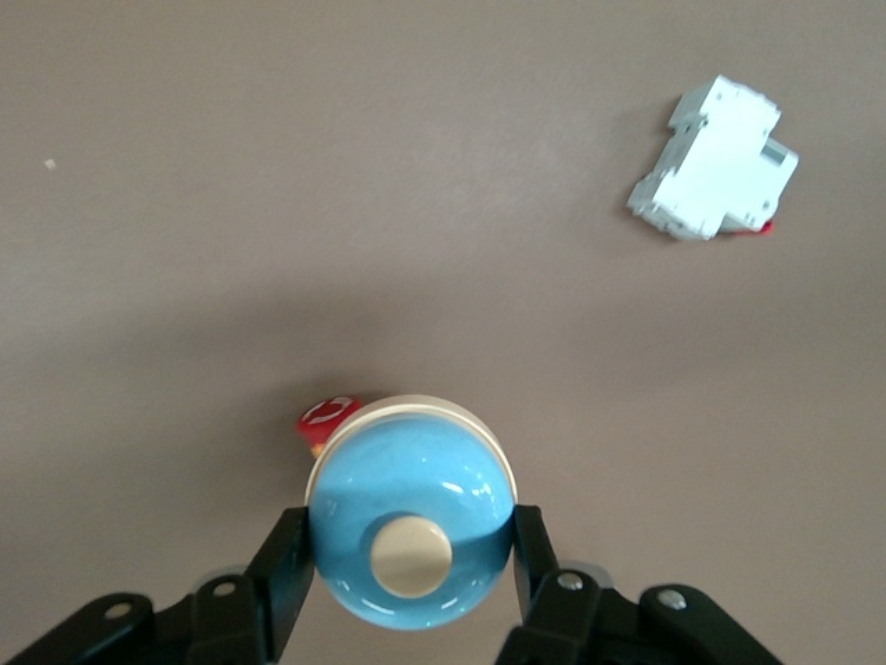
**Grasp planning: width of the bell (metres)? A rough figure will do. Return JSON.**
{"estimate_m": 0.05}

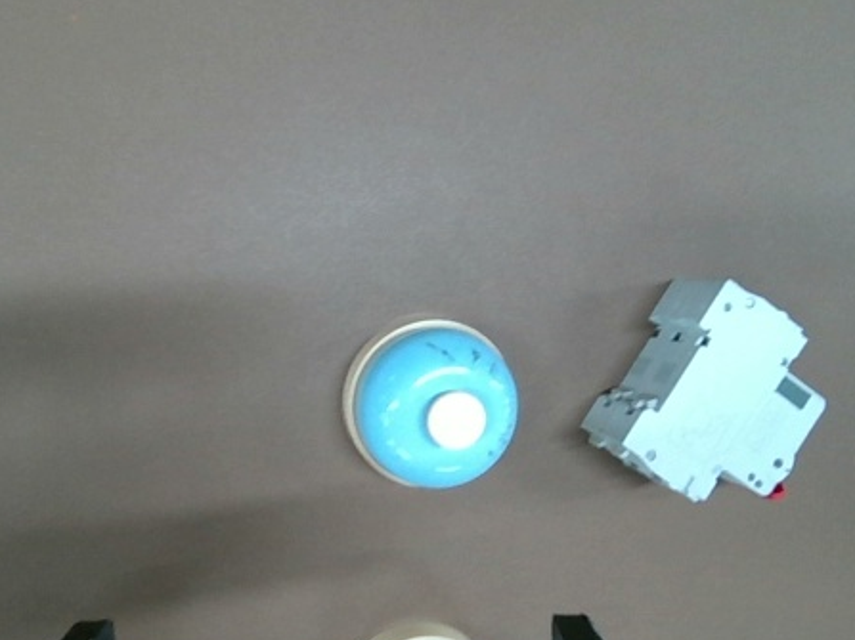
**Grasp planning: width of the white breaker (metres)? A rough figure will do. Return JSON.**
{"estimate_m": 0.07}

